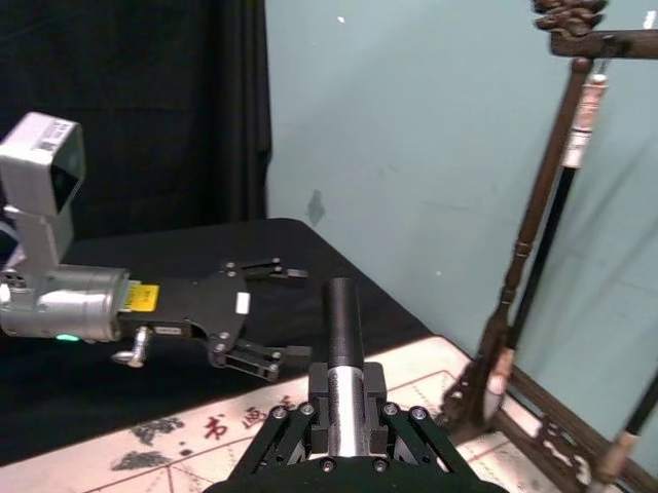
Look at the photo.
> For this photo, is the spot at 108,42 or the spot at 342,329 closer to the camera?
spot at 342,329
> What's the distance to the spot at 345,342 from the camera position in inches? Leave out the unit.
6.5
> How far off is the spot at 341,362 from whoever took this picture in inches? Leave out the unit.
6.3
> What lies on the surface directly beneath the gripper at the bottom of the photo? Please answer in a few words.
A pale mat with red lines and characters
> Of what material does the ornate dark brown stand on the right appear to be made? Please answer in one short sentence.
The stand appears to be made of carved wood.
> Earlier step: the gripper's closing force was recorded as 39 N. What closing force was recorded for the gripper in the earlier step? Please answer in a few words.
39 N
> how far away is the spot at 577,80 from the camera in this shot
Answer in inches. Leave out the unit.
9.4
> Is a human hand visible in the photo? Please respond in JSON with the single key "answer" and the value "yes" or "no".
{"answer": "no"}
